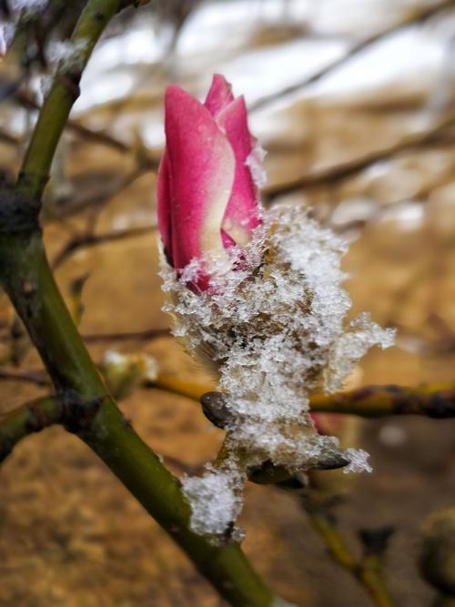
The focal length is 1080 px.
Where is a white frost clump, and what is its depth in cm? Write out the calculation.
Position in the image: (268, 350)
Edges: (225, 528), (290, 208)
Span in pixels = √((290 - 225)² + (528 - 208)²) = 327 px
True span ≈ 6.0 cm
Distance from the camera = focal length · true span / span in pixels = 1080 · 6.0 / 327 = 19.8 cm
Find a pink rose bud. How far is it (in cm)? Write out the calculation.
Position in the image: (206, 177)
Edges: (202, 288), (217, 74)
Span in pixels = √((217 - 202)² + (288 - 74)²) = 215 px
True span ≈ 4.0 cm
Distance from the camera = focal length · true span / span in pixels = 1080 · 4.0 / 215 = 20.1 cm
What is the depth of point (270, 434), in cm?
19.7
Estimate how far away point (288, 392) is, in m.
0.20
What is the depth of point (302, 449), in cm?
19.6
